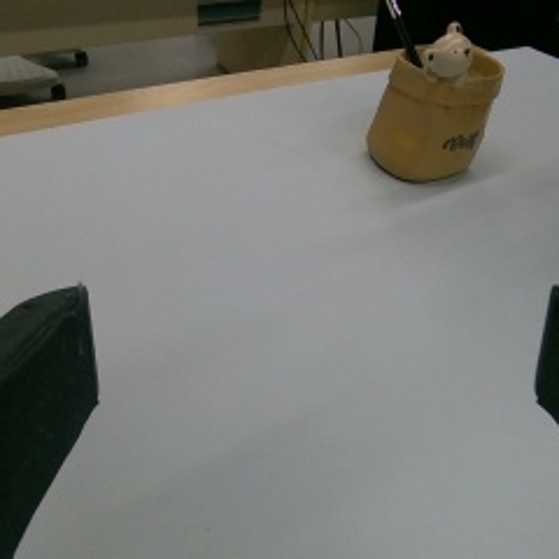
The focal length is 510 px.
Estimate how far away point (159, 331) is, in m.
0.252
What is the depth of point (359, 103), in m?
0.479
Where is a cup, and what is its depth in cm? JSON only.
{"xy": [436, 117], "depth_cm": 34.1}
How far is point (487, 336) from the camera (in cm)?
26.4
